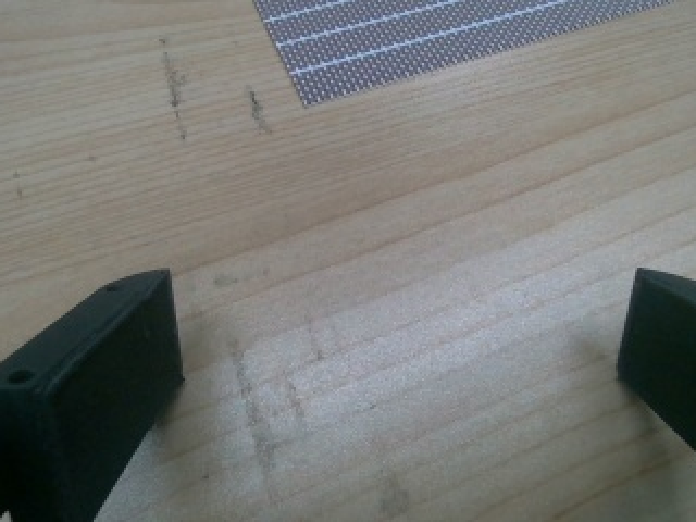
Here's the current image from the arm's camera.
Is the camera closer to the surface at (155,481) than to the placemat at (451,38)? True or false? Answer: true
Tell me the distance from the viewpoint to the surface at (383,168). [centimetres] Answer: Maybe 12.5 cm.
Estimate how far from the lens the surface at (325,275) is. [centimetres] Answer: Somewhere near 11.3 cm.
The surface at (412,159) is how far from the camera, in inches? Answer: I'd estimate 5.0 in.
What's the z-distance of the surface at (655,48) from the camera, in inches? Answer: Somewhere near 5.6 in.
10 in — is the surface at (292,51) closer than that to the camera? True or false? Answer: true
